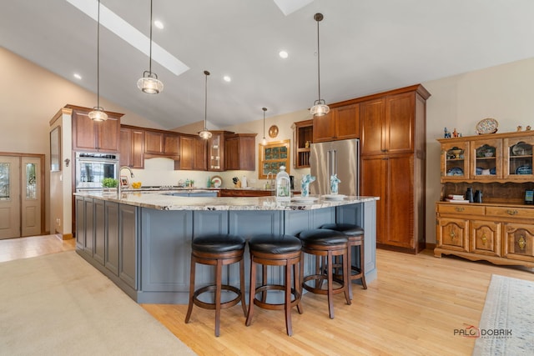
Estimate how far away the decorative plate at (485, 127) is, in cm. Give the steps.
Opposite edges: (475, 126), (498, 126)
True size ~ 32.8 cm
Apparent size = 498 - 475 = 23 px
Focal length ~ 260 px
Depth = focal length * true size / apparent size = 260 * 32.8 / 23 = 370.8 cm
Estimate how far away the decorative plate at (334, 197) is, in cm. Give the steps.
Opposite edges: (321, 196), (346, 196)
True size ~ 26.9 cm
Apparent size = 346 - 321 = 25 px
Depth = focal length * true size / apparent size = 260 * 26.9 / 25 = 279.8 cm
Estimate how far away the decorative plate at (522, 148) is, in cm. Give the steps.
Opposite edges: (510, 149), (532, 148)
True size ~ 29.4 cm
Apparent size = sqrt((532 - 510)**2 + (149 - 148)**2) = 22 px
Depth = focal length * true size / apparent size = 260 * 29.4 / 22 = 347.5 cm
